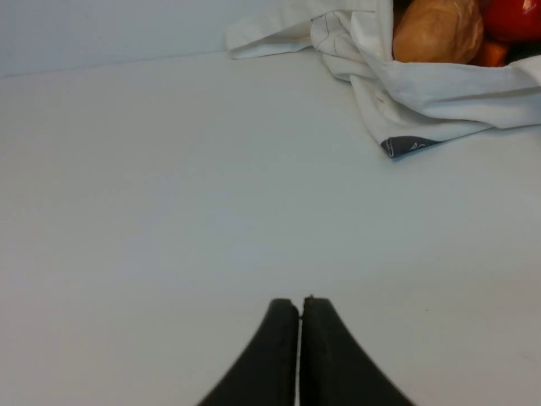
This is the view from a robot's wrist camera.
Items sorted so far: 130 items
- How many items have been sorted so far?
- So far, 130 items have been sorted.
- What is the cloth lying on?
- A pale, flat surface
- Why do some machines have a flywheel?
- A flywheel stores energy as it spins, which helps keep the machine running smoothly.
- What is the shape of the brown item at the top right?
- Rounded and lumpy
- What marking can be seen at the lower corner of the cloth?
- A small dark patch
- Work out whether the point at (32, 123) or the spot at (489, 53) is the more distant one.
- The farther one is the point at (32, 123).
